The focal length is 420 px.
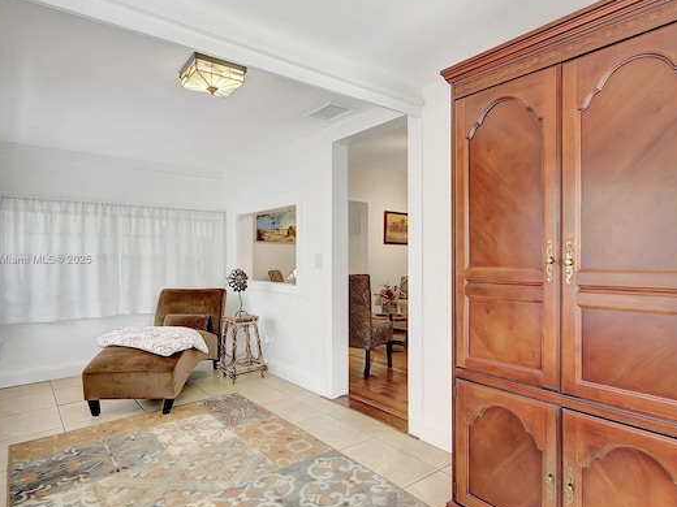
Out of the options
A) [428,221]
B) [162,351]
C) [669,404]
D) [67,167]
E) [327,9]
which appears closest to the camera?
[669,404]

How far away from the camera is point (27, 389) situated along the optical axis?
4081mm

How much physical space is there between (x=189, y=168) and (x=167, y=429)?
3246 millimetres

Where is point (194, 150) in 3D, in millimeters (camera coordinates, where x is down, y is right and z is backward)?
(-1101, -1532, -4512)

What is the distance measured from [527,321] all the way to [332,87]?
61.0 inches

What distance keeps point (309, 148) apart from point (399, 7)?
2.20 metres

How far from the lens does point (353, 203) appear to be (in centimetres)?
614

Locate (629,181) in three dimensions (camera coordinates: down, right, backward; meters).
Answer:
(-0.24, 0.97, -1.41)

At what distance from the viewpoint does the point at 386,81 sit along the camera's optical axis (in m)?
2.57

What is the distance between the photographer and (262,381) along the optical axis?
4266mm

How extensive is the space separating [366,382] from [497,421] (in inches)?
99.7

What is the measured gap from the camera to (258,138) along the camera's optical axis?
4101 mm

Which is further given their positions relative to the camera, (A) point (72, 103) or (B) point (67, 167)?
(B) point (67, 167)

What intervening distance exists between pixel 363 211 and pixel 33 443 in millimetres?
4567

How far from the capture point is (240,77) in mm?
2570

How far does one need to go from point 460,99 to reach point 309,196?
2.25m

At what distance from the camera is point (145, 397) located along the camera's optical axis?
3332mm

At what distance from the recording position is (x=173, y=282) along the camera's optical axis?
202 inches

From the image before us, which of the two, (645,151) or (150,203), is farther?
(150,203)

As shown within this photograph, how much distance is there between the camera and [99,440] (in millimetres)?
2889

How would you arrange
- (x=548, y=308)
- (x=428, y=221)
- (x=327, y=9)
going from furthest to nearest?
(x=428, y=221), (x=327, y=9), (x=548, y=308)

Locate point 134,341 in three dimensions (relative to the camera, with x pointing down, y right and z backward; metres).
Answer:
(0.77, -1.78, -3.68)

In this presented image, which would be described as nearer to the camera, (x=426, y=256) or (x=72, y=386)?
(x=426, y=256)
